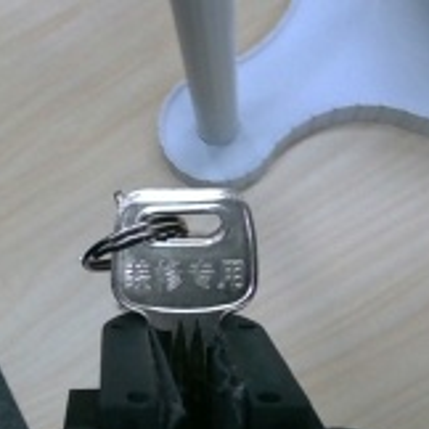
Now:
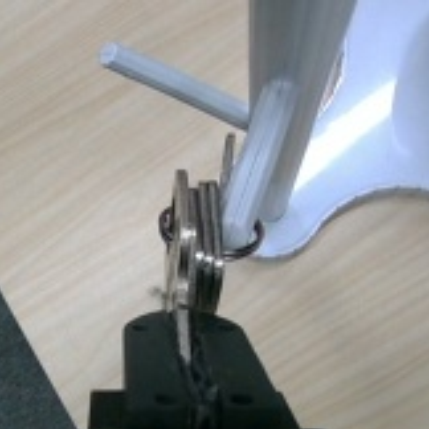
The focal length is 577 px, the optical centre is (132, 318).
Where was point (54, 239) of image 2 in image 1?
out of view
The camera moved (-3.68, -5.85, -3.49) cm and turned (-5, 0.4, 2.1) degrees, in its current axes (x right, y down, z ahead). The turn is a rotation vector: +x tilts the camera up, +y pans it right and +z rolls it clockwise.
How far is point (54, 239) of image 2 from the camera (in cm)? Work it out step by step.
Same point in image 1: out of view, so can't triangulate
Depth by eye ≈ 33.7 cm
